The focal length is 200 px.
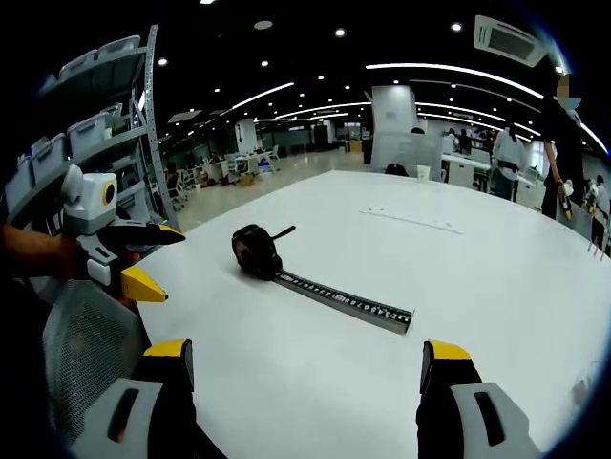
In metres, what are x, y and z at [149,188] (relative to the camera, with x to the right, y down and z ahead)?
(-1.178, -0.407, 1.108)

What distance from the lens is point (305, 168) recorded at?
14.591ft

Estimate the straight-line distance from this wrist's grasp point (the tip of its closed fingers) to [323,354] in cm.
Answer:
10.3

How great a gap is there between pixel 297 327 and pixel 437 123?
6.873m

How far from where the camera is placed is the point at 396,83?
11.365ft

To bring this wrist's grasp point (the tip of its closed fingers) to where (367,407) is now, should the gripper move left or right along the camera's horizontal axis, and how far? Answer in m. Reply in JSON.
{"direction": "right", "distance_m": 0.052}

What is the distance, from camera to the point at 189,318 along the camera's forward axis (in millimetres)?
266

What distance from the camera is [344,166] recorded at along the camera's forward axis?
14.203 ft

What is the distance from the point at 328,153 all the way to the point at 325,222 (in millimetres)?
5281

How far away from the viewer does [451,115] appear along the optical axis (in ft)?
13.428

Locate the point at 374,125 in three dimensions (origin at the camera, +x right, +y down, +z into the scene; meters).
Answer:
(1.673, -3.010, 4.326)

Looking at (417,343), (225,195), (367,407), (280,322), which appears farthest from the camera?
(225,195)

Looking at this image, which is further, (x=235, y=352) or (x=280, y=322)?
(x=280, y=322)

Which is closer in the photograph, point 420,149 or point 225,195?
point 420,149

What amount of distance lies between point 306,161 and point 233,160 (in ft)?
6.060

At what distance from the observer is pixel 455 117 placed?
4039mm

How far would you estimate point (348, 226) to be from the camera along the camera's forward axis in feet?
1.572

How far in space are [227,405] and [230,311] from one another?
0.494ft

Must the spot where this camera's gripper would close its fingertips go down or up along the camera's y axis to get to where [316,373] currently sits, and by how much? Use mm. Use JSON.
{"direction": "down", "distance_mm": 77}

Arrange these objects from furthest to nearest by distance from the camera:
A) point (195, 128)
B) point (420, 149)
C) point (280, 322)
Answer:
point (195, 128)
point (420, 149)
point (280, 322)

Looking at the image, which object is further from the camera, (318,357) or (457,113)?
(457,113)

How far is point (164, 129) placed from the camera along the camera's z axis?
401.0cm

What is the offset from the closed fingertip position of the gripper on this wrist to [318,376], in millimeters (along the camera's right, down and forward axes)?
(6, 78, 56)

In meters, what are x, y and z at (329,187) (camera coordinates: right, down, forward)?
(0.086, -0.233, 0.816)

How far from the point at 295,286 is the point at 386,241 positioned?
21.9 centimetres

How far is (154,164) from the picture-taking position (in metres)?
0.731

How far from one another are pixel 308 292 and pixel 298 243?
0.529 ft
